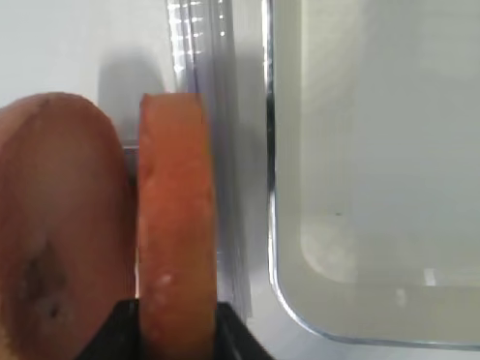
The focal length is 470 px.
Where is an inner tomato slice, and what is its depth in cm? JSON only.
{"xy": [175, 281], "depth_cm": 9.4}
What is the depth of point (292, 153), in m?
0.171
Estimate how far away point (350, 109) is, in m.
0.162
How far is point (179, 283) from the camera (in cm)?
9.4
